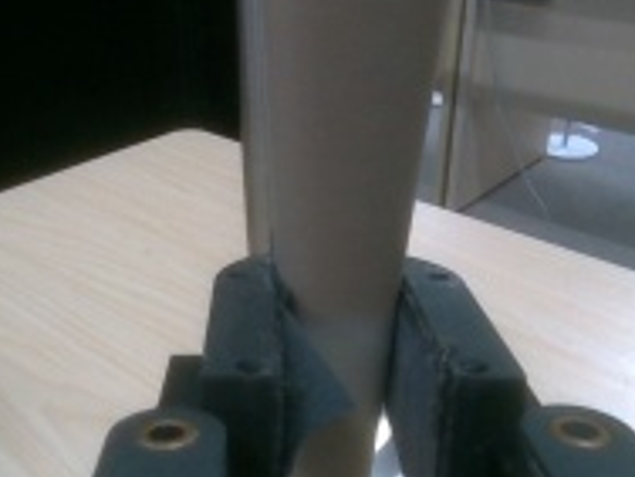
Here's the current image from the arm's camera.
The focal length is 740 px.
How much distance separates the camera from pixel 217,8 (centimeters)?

150.0

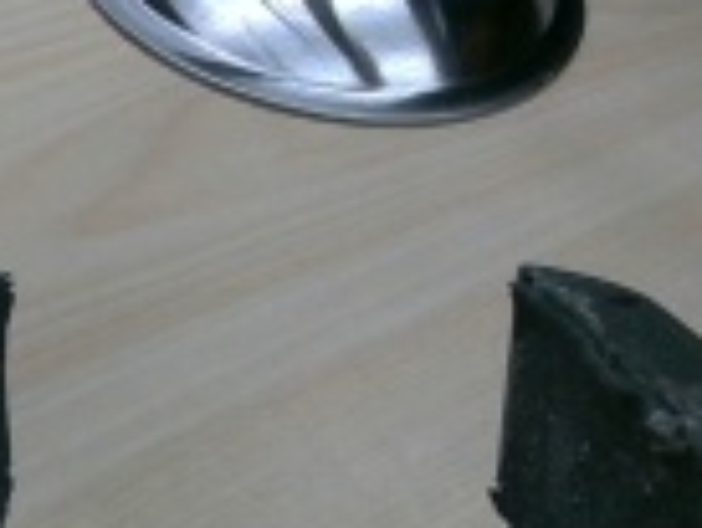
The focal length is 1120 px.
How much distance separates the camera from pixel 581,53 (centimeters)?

31.4

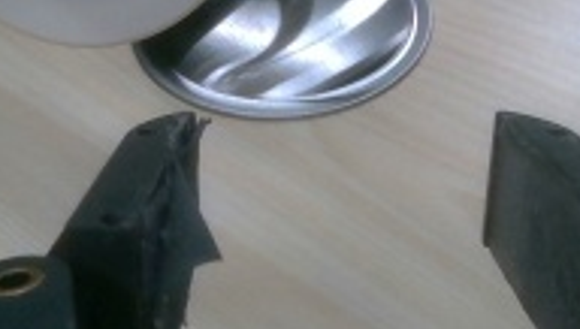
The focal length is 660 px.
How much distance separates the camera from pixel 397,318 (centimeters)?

22.0

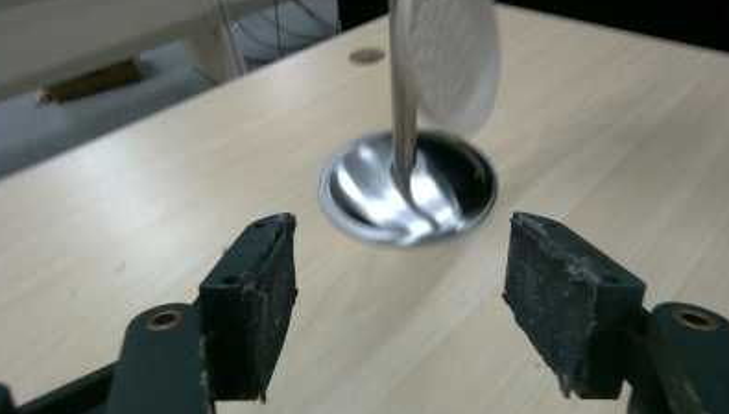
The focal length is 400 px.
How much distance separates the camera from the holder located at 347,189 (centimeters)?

32.4

